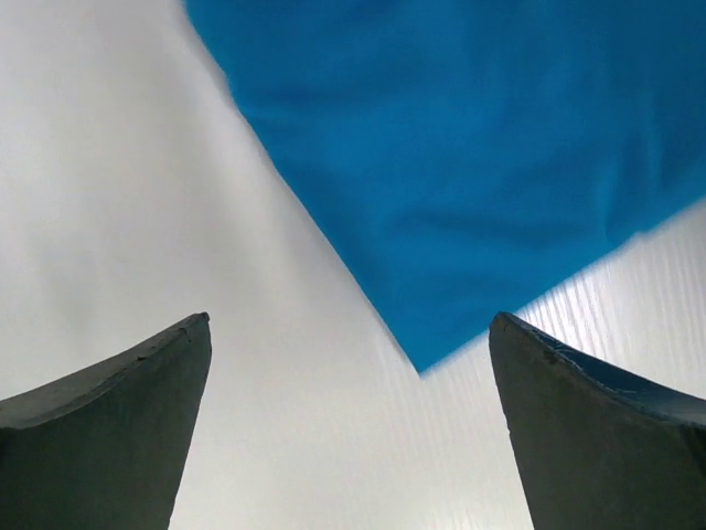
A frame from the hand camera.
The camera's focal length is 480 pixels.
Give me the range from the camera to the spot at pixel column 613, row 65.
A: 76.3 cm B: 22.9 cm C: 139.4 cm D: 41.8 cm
B: 22.9 cm
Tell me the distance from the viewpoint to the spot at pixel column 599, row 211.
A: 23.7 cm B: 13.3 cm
A: 23.7 cm
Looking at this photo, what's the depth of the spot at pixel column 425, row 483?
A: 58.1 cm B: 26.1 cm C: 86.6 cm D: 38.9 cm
B: 26.1 cm
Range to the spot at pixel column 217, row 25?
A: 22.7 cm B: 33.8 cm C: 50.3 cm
A: 22.7 cm
